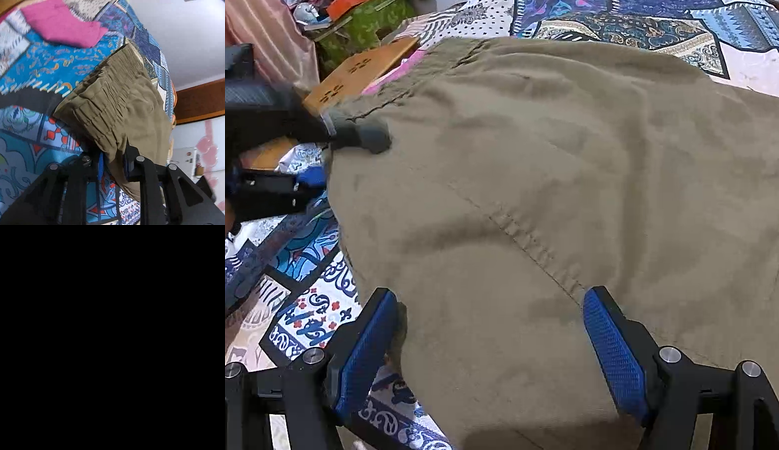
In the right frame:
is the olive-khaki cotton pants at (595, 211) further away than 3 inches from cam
yes
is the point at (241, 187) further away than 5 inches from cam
yes
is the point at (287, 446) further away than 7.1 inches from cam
no
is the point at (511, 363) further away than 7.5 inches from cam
no
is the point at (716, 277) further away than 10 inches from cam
no
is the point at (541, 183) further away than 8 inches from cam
no
